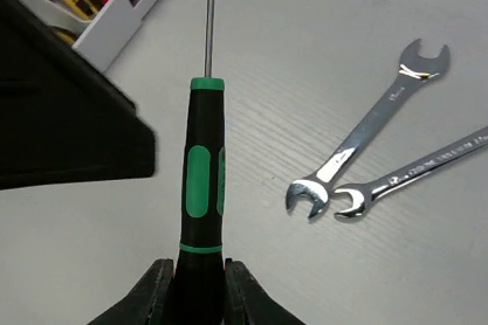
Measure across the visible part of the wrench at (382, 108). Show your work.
Real size: about 12.9 cm
Opposite edges: (304, 197), (427, 58)
Size in pixels = sqrt((427 - 304)^2 + (197 - 58)^2) = 186 px
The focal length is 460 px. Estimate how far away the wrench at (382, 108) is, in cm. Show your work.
Depth = focal length * real size / size in pixels = 460 * 12.9 / 186 = 31.9 cm
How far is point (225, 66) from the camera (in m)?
0.371
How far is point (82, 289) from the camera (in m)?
0.349
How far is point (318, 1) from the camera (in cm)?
36.2
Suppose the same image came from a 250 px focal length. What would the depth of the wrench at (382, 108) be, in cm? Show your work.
Depth = focal length * real size / size in pixels = 250 * 12.9 / 186 = 17.3 cm
